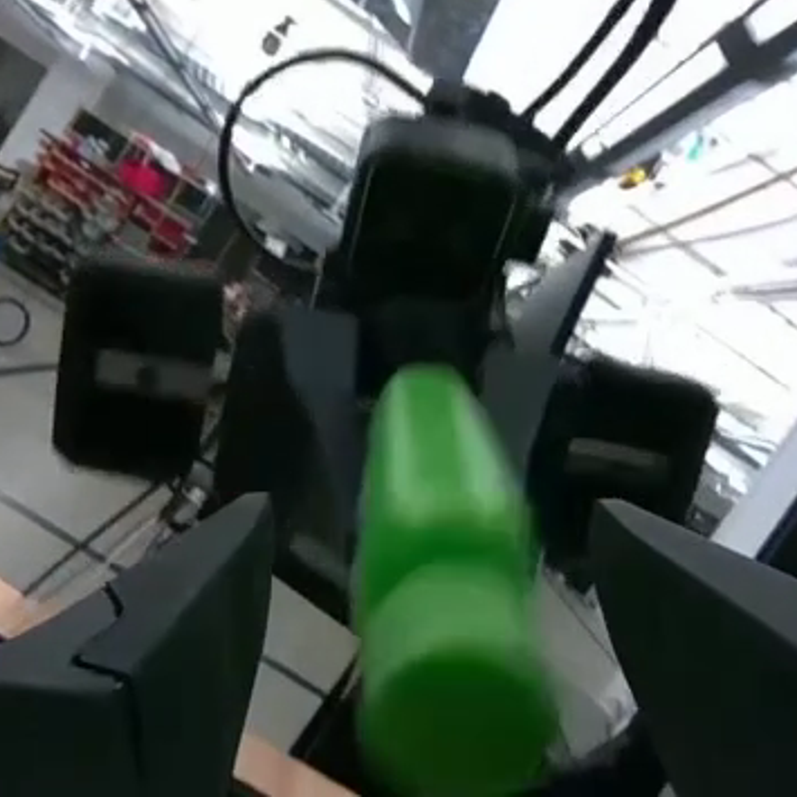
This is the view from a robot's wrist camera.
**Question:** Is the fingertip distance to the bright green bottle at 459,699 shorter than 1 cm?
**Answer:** No

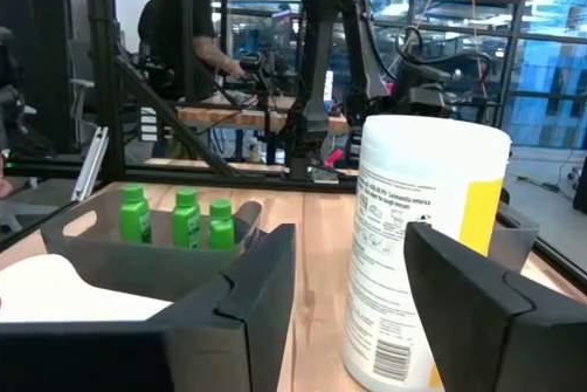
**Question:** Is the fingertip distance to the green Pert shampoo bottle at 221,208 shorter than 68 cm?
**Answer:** Yes

